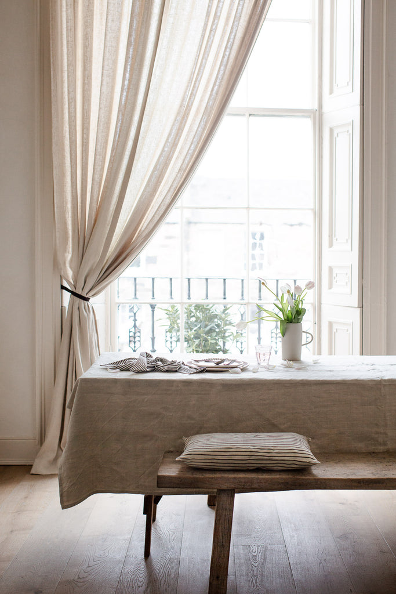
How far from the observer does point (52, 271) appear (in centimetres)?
306

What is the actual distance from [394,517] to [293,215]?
6.65 ft

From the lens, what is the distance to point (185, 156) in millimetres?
2951

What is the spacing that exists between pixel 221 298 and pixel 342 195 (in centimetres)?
104

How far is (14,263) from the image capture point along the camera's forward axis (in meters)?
3.05

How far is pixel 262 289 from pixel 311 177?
2.76 feet

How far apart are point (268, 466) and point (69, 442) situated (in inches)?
30.5

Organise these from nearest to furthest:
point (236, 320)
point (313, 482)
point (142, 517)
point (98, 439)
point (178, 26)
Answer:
point (313, 482)
point (98, 439)
point (142, 517)
point (178, 26)
point (236, 320)

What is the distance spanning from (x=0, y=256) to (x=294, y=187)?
198 centimetres

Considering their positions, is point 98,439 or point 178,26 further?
point 178,26

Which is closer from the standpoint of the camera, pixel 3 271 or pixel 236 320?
pixel 3 271

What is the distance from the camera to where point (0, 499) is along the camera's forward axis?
8.47 ft

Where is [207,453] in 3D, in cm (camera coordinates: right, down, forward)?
(3, 52, 173)

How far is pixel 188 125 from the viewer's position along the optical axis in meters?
2.96

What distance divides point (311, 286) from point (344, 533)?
1.06m

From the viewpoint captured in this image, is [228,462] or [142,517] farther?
[142,517]

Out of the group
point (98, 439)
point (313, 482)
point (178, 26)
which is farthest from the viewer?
point (178, 26)

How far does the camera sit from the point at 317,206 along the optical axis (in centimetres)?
355

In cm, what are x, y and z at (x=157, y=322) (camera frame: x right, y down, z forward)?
(-28, 17, 361)

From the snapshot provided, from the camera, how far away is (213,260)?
3625 millimetres

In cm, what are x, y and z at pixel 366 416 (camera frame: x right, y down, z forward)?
(64, 46, 200)

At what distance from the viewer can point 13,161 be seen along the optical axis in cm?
301

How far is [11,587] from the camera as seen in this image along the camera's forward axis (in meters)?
1.84
